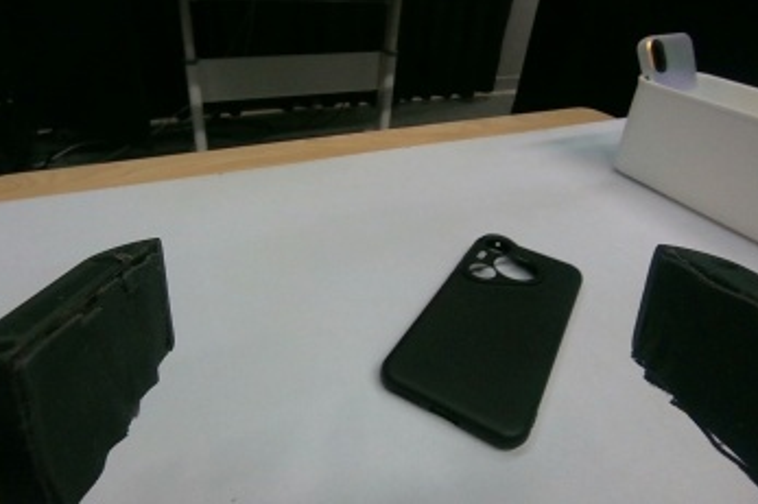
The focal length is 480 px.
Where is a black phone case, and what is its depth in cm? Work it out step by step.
Position in the image: (468, 363)
Endpoints: (428, 303), (552, 365)
Apparent span = sqrt((552 - 428)^2 + (365 - 303)^2) = 139 px
Physical span ≈ 7.5 cm
Distance = focal length * physical span / apparent span = 480 * 7.5 / 139 = 25.9 cm
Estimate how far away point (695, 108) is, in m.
0.41
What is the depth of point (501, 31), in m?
2.61
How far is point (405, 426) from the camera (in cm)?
22.7
